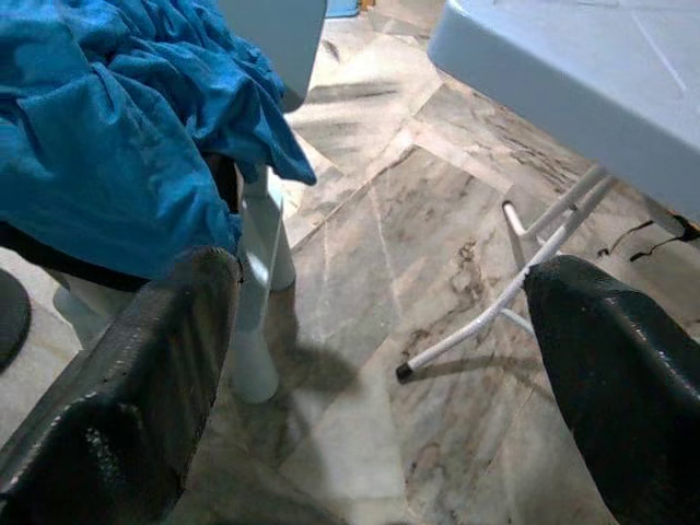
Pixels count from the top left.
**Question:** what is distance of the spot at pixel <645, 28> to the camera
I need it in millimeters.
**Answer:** Around 331 mm.

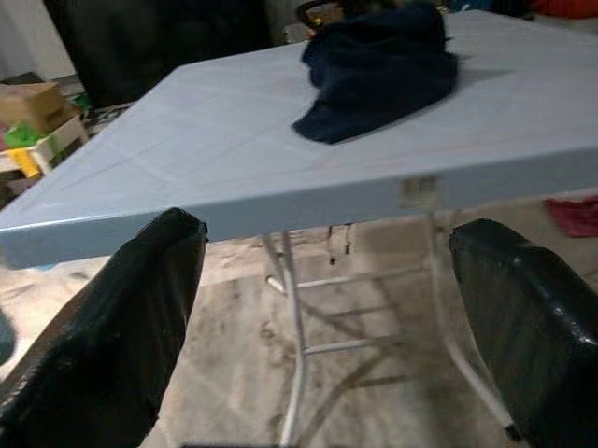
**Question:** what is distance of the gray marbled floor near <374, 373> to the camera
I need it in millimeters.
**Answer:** Around 920 mm.

